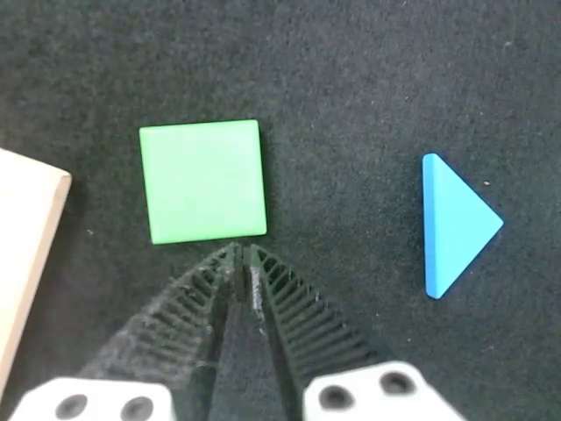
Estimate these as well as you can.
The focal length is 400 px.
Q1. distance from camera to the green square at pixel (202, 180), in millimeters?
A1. about 123 mm

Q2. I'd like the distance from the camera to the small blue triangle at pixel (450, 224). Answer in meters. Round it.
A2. about 0.13 m

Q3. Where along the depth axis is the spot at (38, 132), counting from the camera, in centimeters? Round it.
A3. about 13 cm

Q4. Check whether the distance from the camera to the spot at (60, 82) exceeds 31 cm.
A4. no

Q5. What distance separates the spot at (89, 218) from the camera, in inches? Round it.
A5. about 5 in

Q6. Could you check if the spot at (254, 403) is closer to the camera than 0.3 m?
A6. yes

